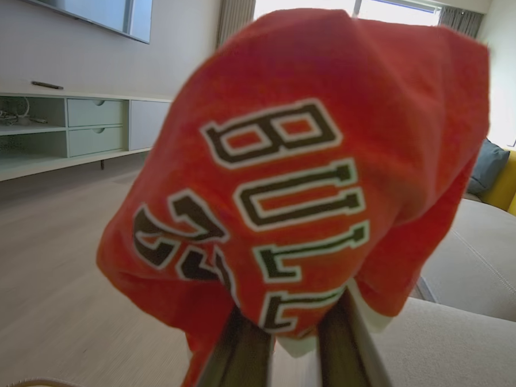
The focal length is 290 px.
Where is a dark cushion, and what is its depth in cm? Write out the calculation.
Position in the image: (492, 160)
Edges: (479, 194), (497, 146)
Size in pixels = √((497 - 479)² + (194 - 146)²) = 51 px
Actual size ≈ 28.4 cm
Depth = focal length × actual size / size in pixels = 290 × 28.4 / 51 = 161.5 cm
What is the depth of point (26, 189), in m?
1.397
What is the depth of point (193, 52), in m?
2.902
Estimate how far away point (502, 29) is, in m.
2.592
